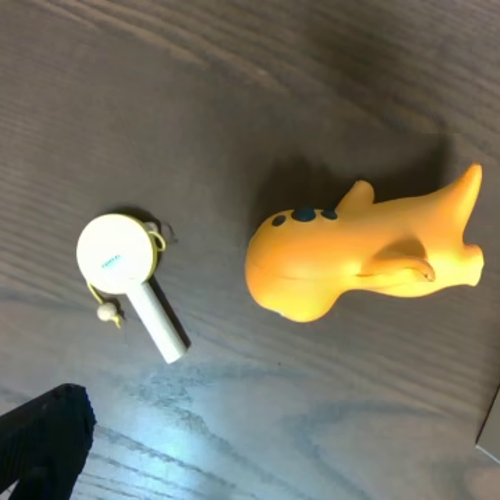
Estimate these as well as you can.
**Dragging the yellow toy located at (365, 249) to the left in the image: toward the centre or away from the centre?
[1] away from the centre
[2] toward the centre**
2

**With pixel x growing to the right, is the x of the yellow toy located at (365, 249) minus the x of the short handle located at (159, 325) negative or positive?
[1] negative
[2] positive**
2

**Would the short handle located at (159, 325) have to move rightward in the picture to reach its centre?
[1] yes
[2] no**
1

